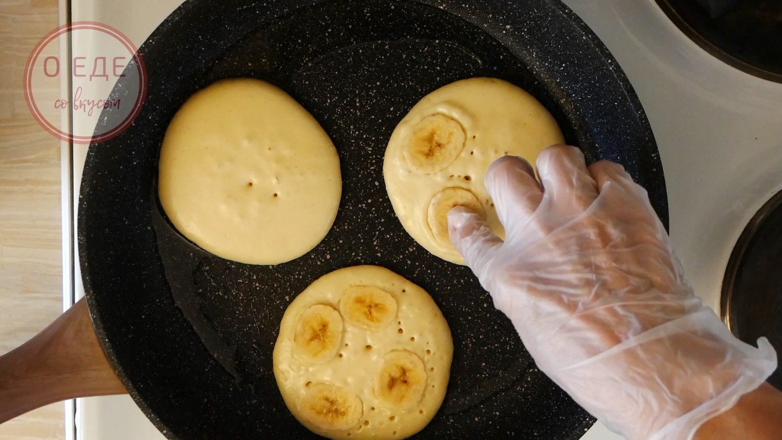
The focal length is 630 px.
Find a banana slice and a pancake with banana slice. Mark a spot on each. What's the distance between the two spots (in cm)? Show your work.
Banana slice: at (331, 407), depth ≈ 32.4 cm
Pancake with banana slice: at (460, 154), depth ≈ 31.9 cm
Difference in the image plane ≈ 14.5 cm
Depth difference = 32.4 - 31.9 = 0.5 cm
Distance = √(difference in the image plane² + depth difference²) = √(14.5² + 0.5²) = 14.5 cm
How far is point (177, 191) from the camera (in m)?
0.318
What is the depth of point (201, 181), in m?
0.318
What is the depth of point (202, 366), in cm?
33.0
